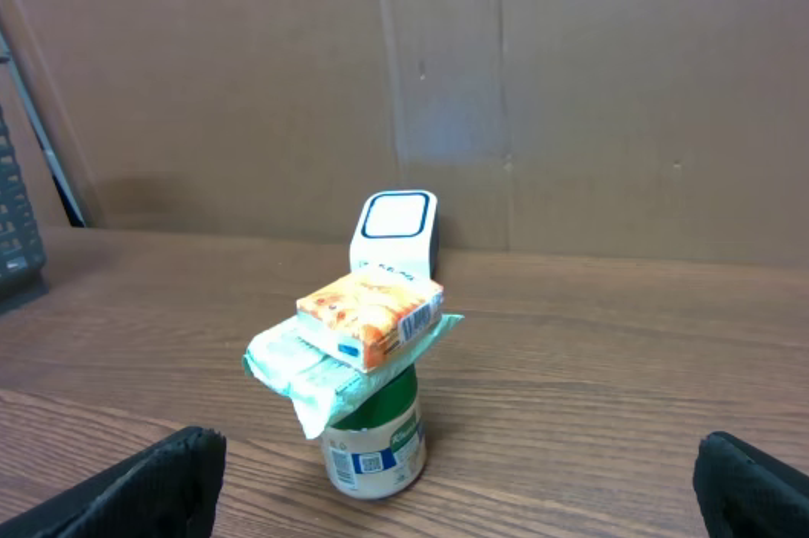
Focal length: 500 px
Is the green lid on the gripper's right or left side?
left
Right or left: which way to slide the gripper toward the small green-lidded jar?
left
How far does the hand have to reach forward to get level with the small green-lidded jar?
15.0 cm
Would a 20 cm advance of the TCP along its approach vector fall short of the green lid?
no
